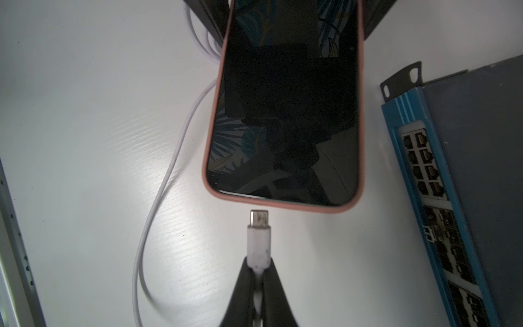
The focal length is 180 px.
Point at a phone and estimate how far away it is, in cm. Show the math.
Pixel: (284, 150)
Edge pixels: (213, 106), (361, 106)
Size in the image = 361 − 213 = 148 px
Actual size ≈ 6.8 cm
Depth = focal length × actual size / size in the image = 180 × 6.8 / 148 = 8.3 cm
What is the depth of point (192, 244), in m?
0.183
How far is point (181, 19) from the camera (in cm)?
19.9
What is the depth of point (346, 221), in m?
0.185
